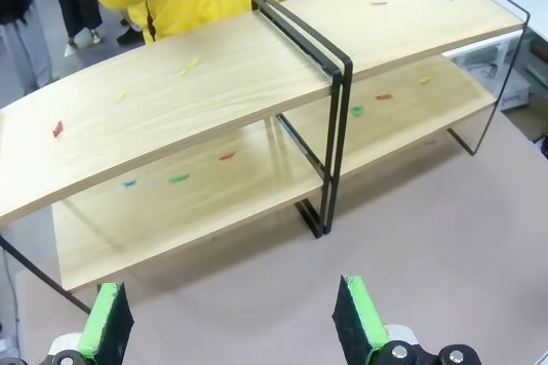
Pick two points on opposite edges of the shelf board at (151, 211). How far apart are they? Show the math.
Physical size ≈ 39.2 cm
Endpoints: (57, 250), (299, 151)
Size in the image = √((299 - 57)² + (250 - 151)²) = 261 px
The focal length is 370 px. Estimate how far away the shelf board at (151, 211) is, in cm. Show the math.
Depth = focal length · physical size / size in the image = 370 · 39.2 / 261 = 55.6 cm
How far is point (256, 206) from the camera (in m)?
0.508
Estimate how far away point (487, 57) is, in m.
1.433
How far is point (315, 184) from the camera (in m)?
0.515
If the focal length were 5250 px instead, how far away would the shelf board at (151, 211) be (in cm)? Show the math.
Depth = focal length · physical size / size in the image = 5250 · 39.2 / 261 = 788.5 cm
